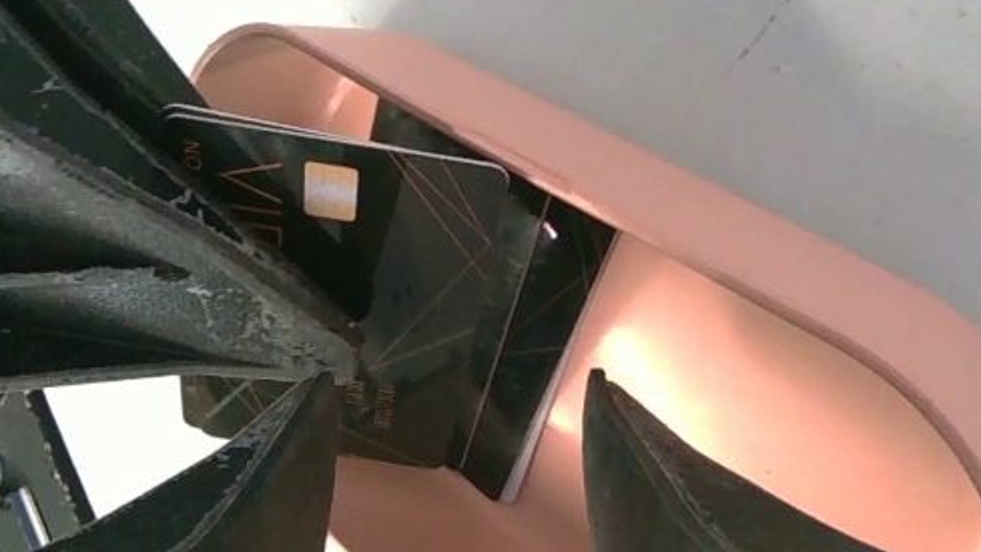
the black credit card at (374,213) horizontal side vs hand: left
